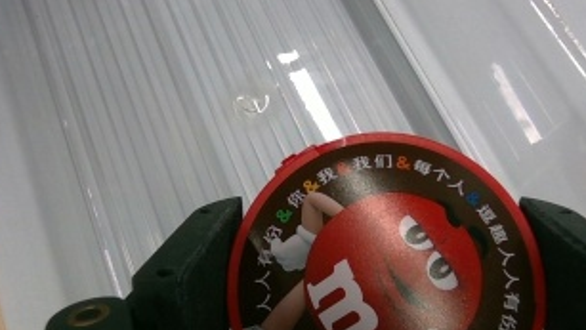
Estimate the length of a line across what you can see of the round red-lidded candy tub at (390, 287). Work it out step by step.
Actual size ≈ 5.5 cm
Opposite edges: (230, 279), (541, 279)
Size in pixels = 541 - 230 = 311 px
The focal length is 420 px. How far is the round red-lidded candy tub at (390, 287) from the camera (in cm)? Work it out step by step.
Depth = focal length × actual size / size in pixels = 420 × 5.5 / 311 = 7.4 cm
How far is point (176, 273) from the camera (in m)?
0.061
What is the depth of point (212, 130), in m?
0.175
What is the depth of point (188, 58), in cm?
18.5
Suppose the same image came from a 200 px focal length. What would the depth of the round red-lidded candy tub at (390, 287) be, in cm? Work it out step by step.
Depth = focal length × actual size / size in pixels = 200 × 5.5 / 311 = 3.5 cm
